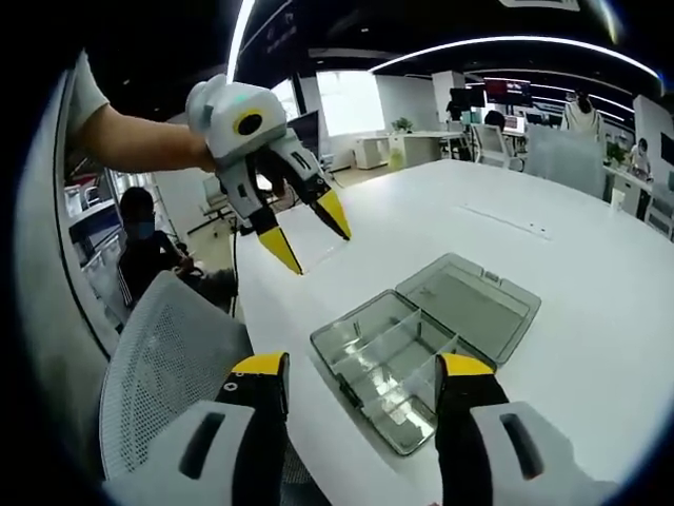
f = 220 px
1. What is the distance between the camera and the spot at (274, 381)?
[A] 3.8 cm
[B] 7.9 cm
B
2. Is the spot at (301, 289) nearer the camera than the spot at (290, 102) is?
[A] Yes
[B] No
A
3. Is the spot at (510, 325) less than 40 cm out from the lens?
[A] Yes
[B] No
A
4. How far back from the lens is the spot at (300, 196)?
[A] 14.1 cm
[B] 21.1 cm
B
